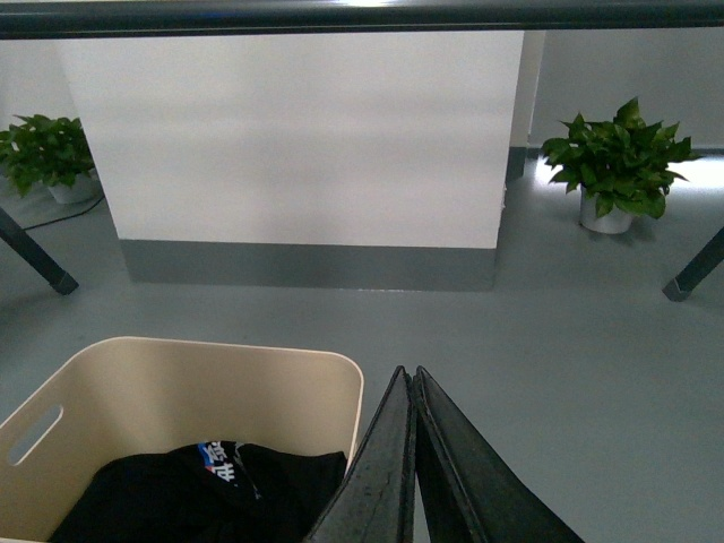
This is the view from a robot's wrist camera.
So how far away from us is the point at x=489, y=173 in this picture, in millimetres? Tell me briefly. The depth of the point at x=489, y=173 is 915 mm.
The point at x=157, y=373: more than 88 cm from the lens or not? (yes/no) No.
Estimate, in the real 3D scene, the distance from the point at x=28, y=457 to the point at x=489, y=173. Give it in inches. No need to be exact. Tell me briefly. The distance of the point at x=28, y=457 from the point at x=489, y=173 is about 34 in.
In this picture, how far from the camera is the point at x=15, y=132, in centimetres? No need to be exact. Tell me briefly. The z-distance from the camera to the point at x=15, y=132 is 138 cm.
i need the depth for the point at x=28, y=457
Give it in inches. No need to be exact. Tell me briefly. From where the picture was taken, the point at x=28, y=457 is about 18 in away.
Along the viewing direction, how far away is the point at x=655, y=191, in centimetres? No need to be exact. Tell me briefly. Seen from the camera, the point at x=655, y=191 lies at a depth of 123 cm.
